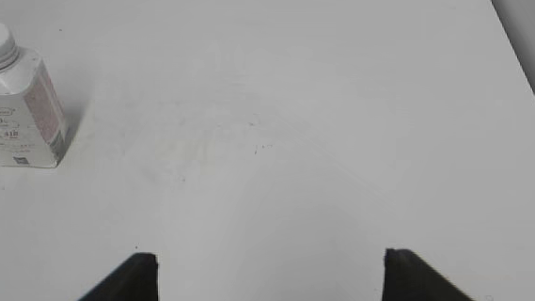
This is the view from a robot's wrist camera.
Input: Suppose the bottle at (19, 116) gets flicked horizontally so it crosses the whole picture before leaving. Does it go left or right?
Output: Right
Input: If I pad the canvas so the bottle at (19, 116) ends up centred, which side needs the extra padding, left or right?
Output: Left
